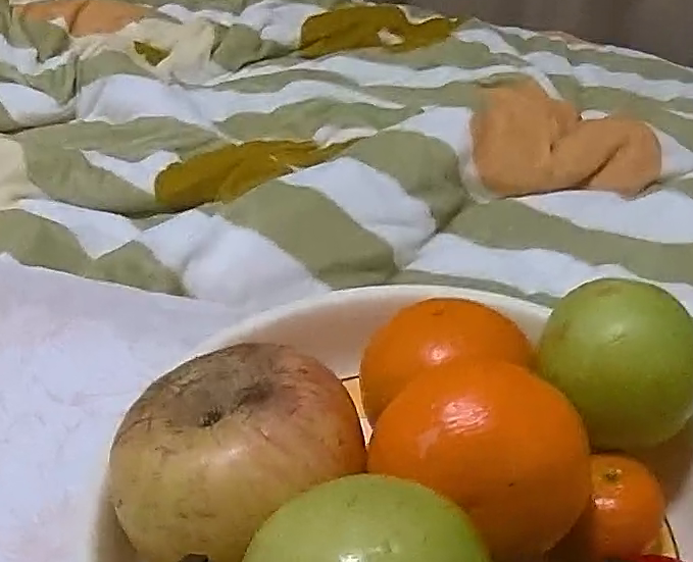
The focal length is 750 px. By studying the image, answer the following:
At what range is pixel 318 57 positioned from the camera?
106.9 centimetres

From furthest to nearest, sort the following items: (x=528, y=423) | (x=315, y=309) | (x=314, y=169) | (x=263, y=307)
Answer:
(x=314, y=169) > (x=263, y=307) > (x=315, y=309) > (x=528, y=423)

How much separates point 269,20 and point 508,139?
49.3cm

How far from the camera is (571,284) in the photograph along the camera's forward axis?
2.158 ft

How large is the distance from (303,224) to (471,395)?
461 mm

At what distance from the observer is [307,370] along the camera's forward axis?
0.203 meters

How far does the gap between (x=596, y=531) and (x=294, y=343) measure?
125mm

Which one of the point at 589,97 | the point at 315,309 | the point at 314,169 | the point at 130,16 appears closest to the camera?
the point at 315,309

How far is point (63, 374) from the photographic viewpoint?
299 mm

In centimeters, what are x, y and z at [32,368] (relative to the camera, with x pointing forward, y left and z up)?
(30.2, 13.3, -3.4)

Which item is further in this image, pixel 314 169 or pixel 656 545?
pixel 314 169

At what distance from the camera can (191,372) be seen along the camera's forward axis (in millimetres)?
211

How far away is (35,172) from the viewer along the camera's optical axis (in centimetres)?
78.2

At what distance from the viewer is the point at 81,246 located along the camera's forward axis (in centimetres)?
70.6

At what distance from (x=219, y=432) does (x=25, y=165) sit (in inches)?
27.66

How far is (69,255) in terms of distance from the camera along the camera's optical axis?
690mm

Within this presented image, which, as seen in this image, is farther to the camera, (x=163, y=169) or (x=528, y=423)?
(x=163, y=169)

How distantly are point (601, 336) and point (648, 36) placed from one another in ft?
4.020

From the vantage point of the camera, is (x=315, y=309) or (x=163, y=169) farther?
(x=163, y=169)

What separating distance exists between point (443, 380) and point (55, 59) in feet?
3.236

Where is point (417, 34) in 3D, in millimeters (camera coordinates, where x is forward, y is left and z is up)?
(1153, -106, 390)

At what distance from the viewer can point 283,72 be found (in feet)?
3.224

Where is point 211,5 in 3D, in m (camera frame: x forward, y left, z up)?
(1.193, 0.224, 0.459)
